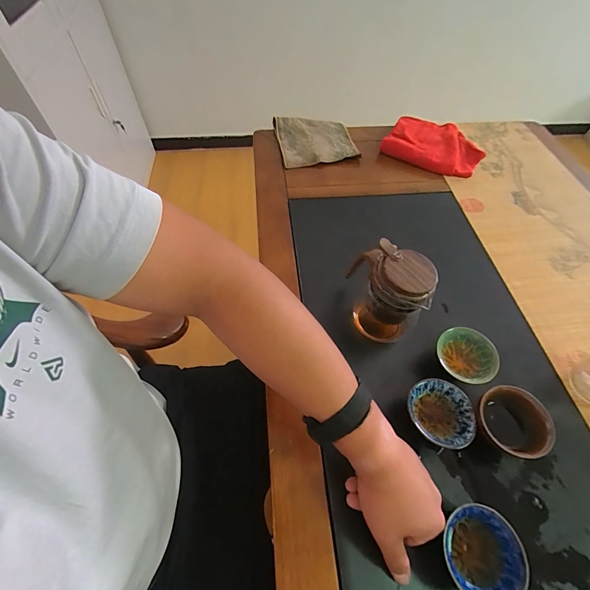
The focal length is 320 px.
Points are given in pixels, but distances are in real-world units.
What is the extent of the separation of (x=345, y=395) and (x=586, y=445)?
14.32 inches

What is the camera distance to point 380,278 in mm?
400

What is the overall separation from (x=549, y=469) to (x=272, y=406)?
1.189ft

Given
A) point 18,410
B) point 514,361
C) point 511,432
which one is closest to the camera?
point 18,410

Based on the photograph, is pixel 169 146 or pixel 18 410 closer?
pixel 18 410

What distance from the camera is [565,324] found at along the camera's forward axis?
513 millimetres

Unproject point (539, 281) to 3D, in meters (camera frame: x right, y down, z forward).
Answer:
(0.434, -0.024, 0.562)

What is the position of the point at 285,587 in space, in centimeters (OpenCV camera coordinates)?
(-1.0, 30.4, 33.0)

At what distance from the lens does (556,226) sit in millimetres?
646

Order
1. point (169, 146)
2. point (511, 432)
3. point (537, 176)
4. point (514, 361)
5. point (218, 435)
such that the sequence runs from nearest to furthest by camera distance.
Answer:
point (511, 432) < point (514, 361) < point (218, 435) < point (537, 176) < point (169, 146)

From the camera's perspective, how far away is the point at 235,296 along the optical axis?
282 millimetres

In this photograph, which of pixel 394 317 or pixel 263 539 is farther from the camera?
pixel 263 539

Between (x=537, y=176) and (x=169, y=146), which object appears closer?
(x=537, y=176)

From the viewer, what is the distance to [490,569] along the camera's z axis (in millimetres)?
338

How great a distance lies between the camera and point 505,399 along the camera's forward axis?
417 mm

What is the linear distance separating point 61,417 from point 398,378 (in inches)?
15.79

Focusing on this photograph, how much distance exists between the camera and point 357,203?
681 millimetres

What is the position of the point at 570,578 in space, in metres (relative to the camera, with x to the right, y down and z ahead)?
(0.304, 0.313, 0.349)

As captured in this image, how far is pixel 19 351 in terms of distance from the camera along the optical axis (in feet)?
0.681

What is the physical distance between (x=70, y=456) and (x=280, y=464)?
0.764ft

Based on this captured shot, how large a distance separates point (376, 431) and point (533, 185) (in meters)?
0.702

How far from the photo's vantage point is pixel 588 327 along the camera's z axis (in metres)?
0.513

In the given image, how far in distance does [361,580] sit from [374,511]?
0.085 metres
